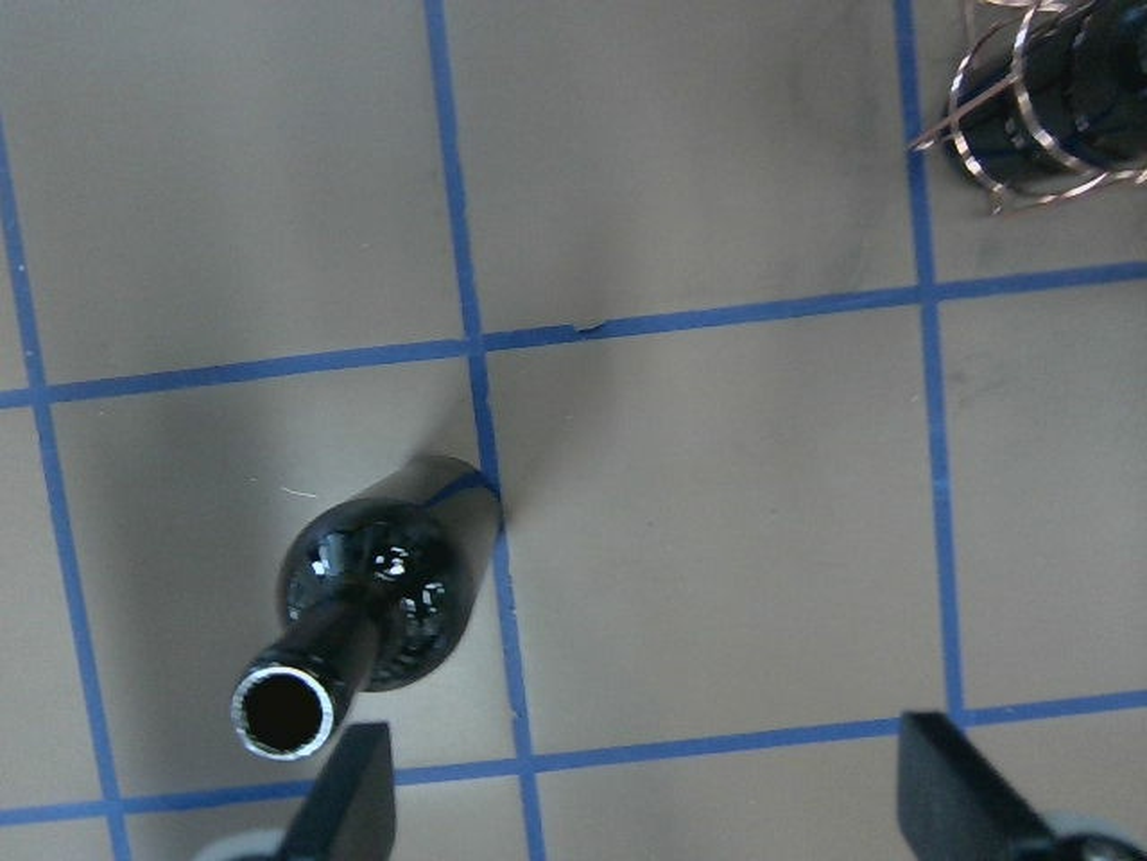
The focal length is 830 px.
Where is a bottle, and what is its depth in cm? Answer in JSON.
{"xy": [380, 574], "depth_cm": 28.7}
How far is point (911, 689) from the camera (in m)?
0.47
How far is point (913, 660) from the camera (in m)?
0.46
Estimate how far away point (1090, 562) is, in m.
0.46
